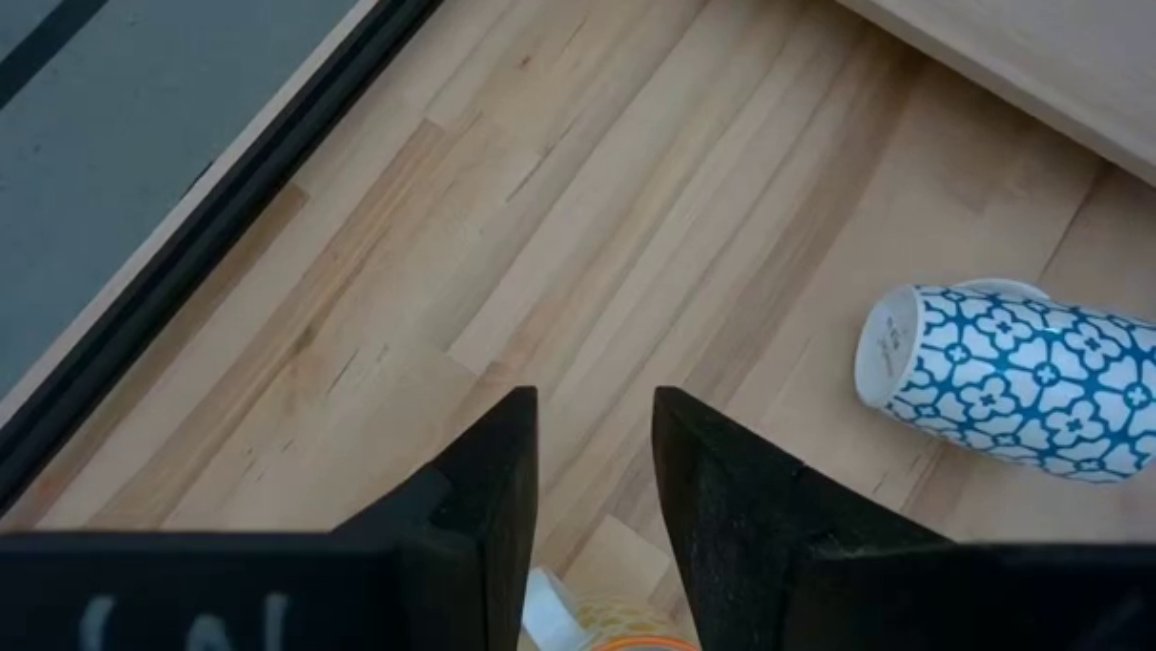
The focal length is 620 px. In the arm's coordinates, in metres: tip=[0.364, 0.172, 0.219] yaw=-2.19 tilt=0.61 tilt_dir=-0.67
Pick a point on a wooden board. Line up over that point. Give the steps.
Wooden board: at (1038, 27)
Spot straight below the gripper: (557, 461)
Gap right in the picture ~ 0.266 m
Gap up in the picture ~ 0.229 m
Picture right, in the arm's axes = (cos(yaw), sin(yaw)) = (cos(-2.19), sin(-2.19)) = (-0.580, -0.814)
Picture up, in the arm's axes = (-sin(yaw), cos(yaw)) = (0.814, -0.580)
Move = gap right * picture right + gap up * picture up = 0.266 * (-0.580, -0.814) + 0.229 * (0.814, -0.580) = (0.032, -0.349) m
Target = tip + move = (0.364, 0.172) + (0.032, -0.349) = (0.396, -0.177) m
Distance to move = sqrt(0.032**2 + (-0.349)**2) = 0.350 m
Lined up before moving (within 0.02 m)? 0.350 >= 0.02, so no
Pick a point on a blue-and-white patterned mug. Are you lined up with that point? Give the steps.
Blue-and-white patterned mug: at (1013, 371)
Spot straight below the gripper: (557, 461)
Gap right in the picture ~ 0.198 m
Gap up in the picture ~ 0.034 m
Picture right, in the arm's axes = (cos(yaw), sin(yaw)) = (cos(-2.19), sin(-2.19)) = (-0.580, -0.814)
Picture up, in the arm's axes = (-sin(yaw), cos(yaw)) = (0.814, -0.580)
Move = gap right * picture right + gap up * picture up = 0.198 * (-0.580, -0.814) + 0.034 * (0.814, -0.580) = (-0.087, -0.181) m
Target = tip + move = (0.364, 0.172) + (-0.087, -0.181) = (0.277, -0.009) m
Distance to move = sqrt((-0.087)**2 + (-0.181)**2) = 0.201 m
Lined up (within 0.02 m)? 0.201 >= 0.02, so no
